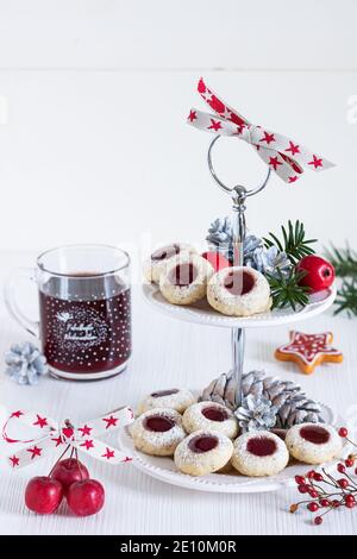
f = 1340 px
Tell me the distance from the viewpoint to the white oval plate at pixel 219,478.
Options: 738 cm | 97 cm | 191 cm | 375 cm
97 cm
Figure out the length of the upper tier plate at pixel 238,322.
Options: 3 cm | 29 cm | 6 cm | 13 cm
13 cm
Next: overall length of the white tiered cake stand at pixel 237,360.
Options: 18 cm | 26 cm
26 cm
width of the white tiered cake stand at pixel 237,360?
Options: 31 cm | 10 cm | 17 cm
17 cm
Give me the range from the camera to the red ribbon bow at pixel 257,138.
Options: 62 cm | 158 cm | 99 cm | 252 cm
99 cm
